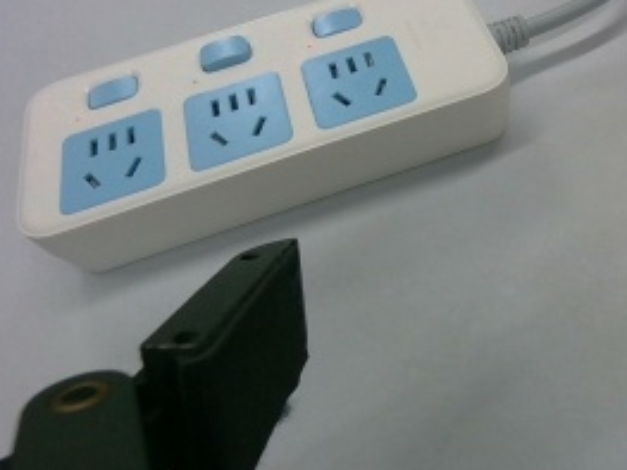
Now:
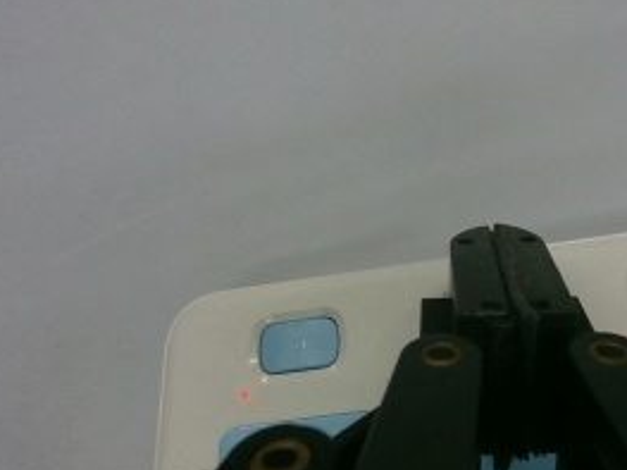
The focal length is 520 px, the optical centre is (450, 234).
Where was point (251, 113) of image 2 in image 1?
[96, 27]
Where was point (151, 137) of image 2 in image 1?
[21, 53]
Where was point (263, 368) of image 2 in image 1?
[89, 106]
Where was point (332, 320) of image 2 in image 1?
[135, 77]
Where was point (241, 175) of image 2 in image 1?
[90, 61]
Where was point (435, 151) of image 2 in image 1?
[224, 24]
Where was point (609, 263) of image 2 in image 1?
[298, 18]
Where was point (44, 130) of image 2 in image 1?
out of view
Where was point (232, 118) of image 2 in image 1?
[82, 32]
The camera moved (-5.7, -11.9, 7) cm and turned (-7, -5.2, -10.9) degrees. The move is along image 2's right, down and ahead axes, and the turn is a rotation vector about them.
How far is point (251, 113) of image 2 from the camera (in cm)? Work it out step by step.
Same point in image 1: (96, 27)
Lens distortion: small
Corrected for the turn = (96, 27) rotated by (7, 5.2, 10.9) degrees = (192, -98)
Parallax in y = -98 - 113 = -211 px
Pixels from centre = -98 - 234 = -332 px
Depth = (focal length × move down - pixels from centre × move ahead) / parallax = (520 × (-11.9) - (-332) × 7) / (-211) = (-6188 - (-2324)) / (-211) = -3864 / (-211) = 18.3 cm
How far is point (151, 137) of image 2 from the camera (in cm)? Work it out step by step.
Same point in image 1: (21, 53)
Lens distortion: small
Corrected for the turn = (21, 53) rotated by (7, 5.2, 10.9) degrees = (119, -81)
Parallax in y = -81 - 137 = -218 px
Pixels from centre = -81 - 234 = -315 px
Depth = (focal length × move down - pixels from centre × move ahead) / parallax = (520 × (-11.9) - (-315) × 7) / (-218) = (-6188 - (-2205)) / (-218) = -3983 / (-218) = 18.3 cm
